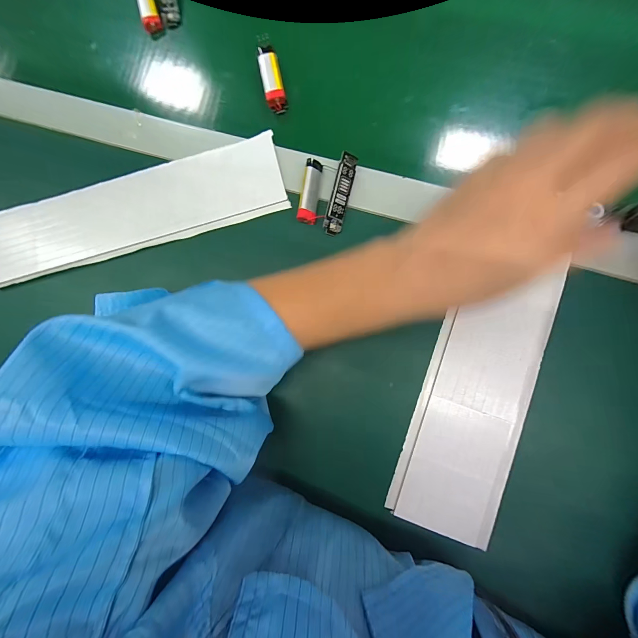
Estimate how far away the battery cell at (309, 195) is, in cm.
25.9
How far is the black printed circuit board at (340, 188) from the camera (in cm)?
25.2
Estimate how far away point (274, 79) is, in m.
0.274
